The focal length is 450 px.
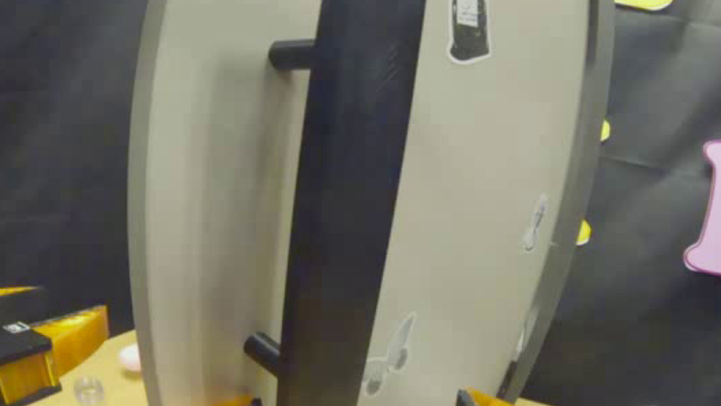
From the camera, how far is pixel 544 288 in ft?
1.194

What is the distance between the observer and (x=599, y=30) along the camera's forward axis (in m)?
0.310

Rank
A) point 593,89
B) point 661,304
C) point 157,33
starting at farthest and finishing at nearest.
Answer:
1. point 661,304
2. point 593,89
3. point 157,33

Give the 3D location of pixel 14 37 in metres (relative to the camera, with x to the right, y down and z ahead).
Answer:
(-0.591, -0.343, 0.527)

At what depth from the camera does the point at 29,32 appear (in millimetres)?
557

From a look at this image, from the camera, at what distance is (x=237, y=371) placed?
13.5 cm

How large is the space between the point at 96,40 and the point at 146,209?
829 mm

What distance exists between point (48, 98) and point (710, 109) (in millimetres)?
1217

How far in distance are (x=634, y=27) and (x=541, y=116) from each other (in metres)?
0.660

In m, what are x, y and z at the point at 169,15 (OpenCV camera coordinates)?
(-0.047, -0.055, 0.094)

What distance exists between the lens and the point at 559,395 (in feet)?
2.457

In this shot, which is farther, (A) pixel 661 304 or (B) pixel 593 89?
(A) pixel 661 304

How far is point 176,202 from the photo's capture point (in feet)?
0.355

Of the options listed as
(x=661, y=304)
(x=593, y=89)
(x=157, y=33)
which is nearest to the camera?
(x=157, y=33)

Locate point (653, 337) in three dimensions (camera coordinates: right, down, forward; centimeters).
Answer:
(57.1, 28.0, 67.1)

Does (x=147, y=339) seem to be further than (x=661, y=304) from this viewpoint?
No

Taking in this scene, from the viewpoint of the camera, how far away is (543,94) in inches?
10.63

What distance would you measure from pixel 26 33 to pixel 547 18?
801 mm

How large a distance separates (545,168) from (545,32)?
11.2 cm

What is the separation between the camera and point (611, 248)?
719 millimetres

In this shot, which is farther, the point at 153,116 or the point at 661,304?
the point at 661,304

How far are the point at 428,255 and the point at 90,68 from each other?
0.803 m

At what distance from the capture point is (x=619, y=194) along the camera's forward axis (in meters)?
0.714
